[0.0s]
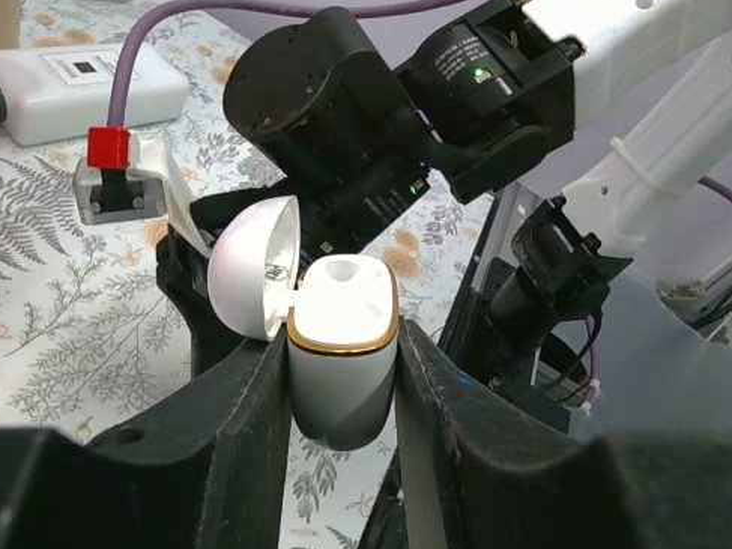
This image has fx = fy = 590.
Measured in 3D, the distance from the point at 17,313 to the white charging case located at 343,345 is 34.3 cm.
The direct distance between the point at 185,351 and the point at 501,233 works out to 42.8 cm.
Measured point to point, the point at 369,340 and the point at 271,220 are 3.5 cm apart.
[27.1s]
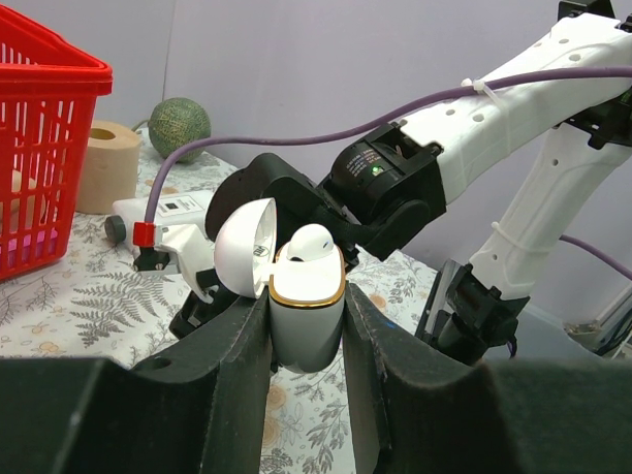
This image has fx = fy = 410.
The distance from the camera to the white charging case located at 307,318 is 11.1 cm.
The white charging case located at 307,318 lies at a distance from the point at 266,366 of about 2.0 cm.
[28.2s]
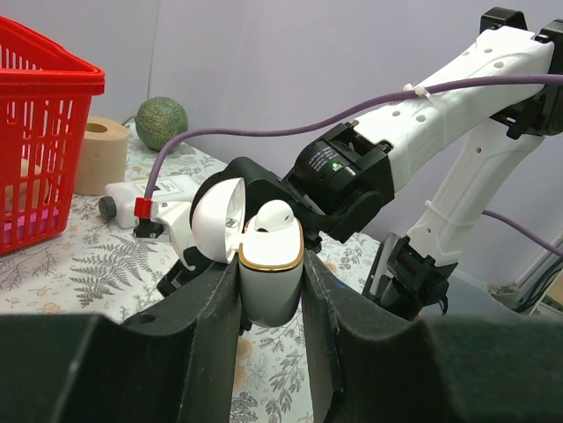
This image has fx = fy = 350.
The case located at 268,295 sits 11.5 cm from the camera.
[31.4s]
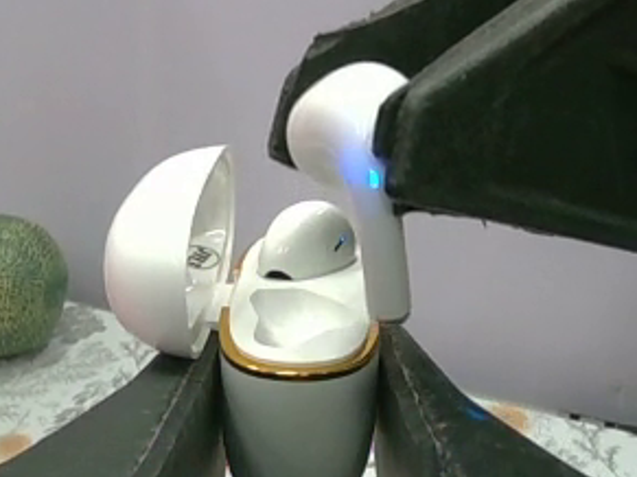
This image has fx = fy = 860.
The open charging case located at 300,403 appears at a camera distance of 11.4 cm.
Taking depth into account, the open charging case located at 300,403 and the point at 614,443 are 65.3 cm apart.
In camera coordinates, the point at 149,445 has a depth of 8.9 cm.
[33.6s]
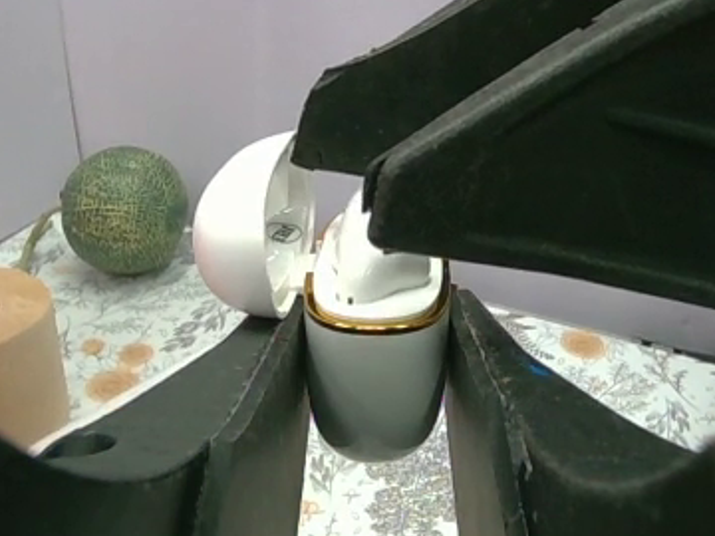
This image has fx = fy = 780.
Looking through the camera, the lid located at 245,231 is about 11.1 cm away.
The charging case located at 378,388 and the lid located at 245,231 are 3.1 cm apart.
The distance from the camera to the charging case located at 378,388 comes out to 11.8 cm.
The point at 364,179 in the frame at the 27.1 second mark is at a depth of 29.2 cm.
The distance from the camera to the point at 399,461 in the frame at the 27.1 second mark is 6.1 cm.
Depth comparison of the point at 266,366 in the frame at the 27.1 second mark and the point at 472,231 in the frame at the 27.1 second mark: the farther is the point at 472,231 in the frame at the 27.1 second mark.
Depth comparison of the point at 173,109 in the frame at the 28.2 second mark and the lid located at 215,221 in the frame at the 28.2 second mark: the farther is the point at 173,109 in the frame at the 28.2 second mark.
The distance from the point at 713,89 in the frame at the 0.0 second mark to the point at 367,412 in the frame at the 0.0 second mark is 38.7 cm.
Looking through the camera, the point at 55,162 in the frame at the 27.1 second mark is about 39.9 cm away.
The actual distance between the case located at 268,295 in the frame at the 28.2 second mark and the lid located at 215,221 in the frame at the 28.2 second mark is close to 3.0 cm.
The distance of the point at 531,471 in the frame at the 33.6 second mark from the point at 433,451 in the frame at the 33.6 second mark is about 54.5 cm.
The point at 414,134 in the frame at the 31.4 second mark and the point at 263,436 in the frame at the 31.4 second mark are 4.8 cm apart.
